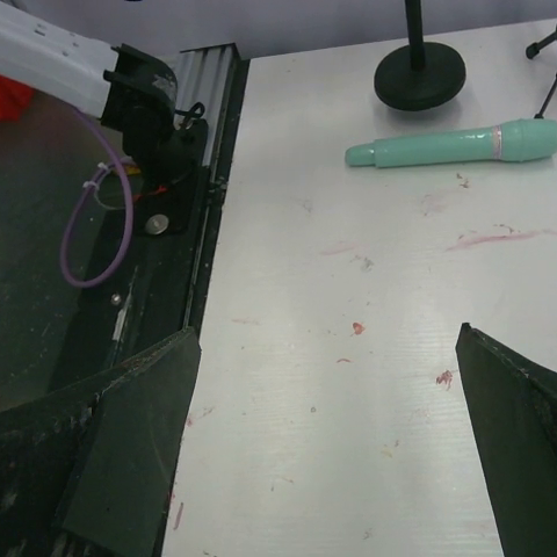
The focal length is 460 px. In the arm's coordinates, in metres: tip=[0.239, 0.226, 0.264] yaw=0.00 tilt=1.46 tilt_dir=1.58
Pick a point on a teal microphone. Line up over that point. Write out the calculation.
Teal microphone: at (519, 139)
Going straight down, the gripper lands at: (374, 482)
Offset right in the image ~ 0.176 m
Offset up in the image ~ 0.330 m
Image right, in the arm's axes = (cos(yaw), sin(yaw)) = (cos(0.00), sin(0.00)) = (1.000, 0.000)
Image up, in the arm's axes = (-sin(yaw), cos(yaw)) = (0.000, 1.000)
Move = offset right * image right + offset up * image up = 0.176 * (1.000, 0.000) + 0.330 * (0.000, 1.000) = (0.176, 0.330) m
New position = tip + move = (0.239, 0.226) + (0.176, 0.330) = (0.415, 0.556) m
Length of the move = sqrt(0.176**2 + 0.330**2) = 0.374 m
Lined up before moving (within 0.02 m)? 0.374 >= 0.02, so no
